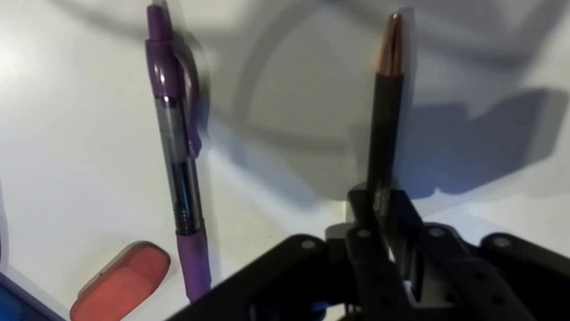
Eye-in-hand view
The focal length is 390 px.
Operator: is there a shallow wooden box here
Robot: nope
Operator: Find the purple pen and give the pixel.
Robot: (179, 163)
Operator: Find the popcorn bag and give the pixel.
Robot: popcorn bag not visible
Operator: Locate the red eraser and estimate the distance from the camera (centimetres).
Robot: (120, 285), 19 cm
